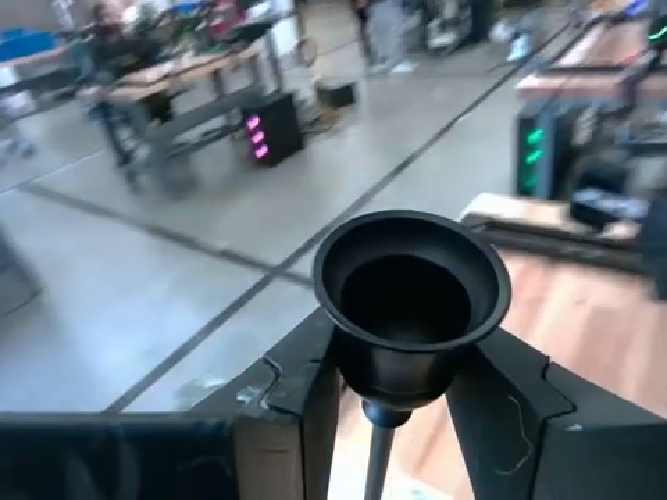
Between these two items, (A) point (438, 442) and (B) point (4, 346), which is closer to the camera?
(A) point (438, 442)

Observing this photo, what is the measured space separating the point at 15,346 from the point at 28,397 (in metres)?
0.478

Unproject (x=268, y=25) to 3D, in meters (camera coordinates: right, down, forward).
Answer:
(-0.599, -2.092, 4.221)

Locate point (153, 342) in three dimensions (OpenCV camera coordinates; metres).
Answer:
(-0.879, 0.453, 2.226)

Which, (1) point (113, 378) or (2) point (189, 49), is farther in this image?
(2) point (189, 49)

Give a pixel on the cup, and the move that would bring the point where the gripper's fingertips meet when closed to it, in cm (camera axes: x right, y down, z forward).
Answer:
[367,395], offset (-0.7, 1.0, -1.7)

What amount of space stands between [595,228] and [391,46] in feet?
18.503

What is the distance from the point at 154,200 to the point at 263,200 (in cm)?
99.8

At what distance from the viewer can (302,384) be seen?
6.8cm

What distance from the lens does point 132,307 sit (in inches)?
99.13

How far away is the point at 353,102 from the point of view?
5.016m

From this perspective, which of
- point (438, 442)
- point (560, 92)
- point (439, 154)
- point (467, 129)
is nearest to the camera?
point (438, 442)

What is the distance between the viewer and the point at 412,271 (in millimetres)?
100

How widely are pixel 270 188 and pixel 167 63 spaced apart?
1273mm

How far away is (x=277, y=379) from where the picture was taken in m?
0.068

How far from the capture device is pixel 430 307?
3.95 inches

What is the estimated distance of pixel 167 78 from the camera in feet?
10.678

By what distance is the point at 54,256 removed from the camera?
10.530ft
